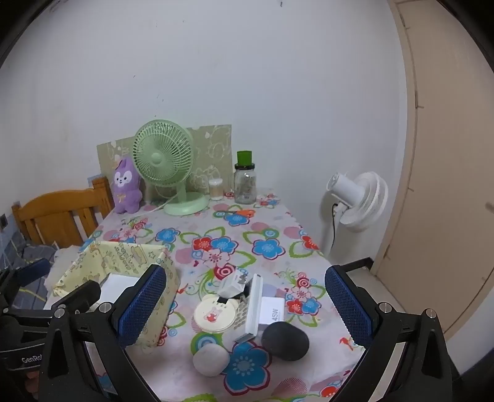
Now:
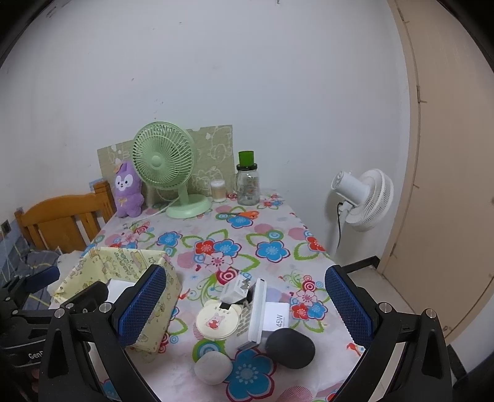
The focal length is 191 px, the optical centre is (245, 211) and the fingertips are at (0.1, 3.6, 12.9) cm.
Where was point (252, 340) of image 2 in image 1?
[249, 332]
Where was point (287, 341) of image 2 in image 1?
[282, 334]
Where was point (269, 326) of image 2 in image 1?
[265, 320]
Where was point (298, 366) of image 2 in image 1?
[293, 358]
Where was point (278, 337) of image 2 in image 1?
[273, 331]
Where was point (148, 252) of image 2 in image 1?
[147, 246]
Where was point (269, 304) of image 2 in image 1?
[265, 298]
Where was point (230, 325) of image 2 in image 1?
[227, 318]
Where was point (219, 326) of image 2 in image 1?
[216, 320]
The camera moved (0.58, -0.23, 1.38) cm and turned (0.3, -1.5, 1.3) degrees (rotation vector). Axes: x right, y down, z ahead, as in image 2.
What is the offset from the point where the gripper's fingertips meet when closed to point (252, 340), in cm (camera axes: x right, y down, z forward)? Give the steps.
In image 1: (249, 332)
Lens distortion: too large to triangulate
Depth ~ 21.0 cm
Right of the camera ~ 1.0 cm
Down from the camera ~ 17.0 cm
From the fingertips = (right, down, depth) - fingertips = (1.0, 17.0, 21.0) - (0.1, 3.6, 12.9) = (0.9, 13.4, 8.1) cm
Between the fingers? no
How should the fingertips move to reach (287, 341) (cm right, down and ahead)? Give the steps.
In image 1: (282, 334)
Lens distortion: too large to triangulate
Depth ~ 21.4 cm
Right of the camera ~ 5.8 cm
Down from the camera ~ 17.8 cm
From the fingertips = (right, down, depth) - fingertips = (5.8, 17.8, 21.4) - (0.1, 3.6, 12.9) = (5.7, 14.2, 8.5) cm
Between the fingers? no
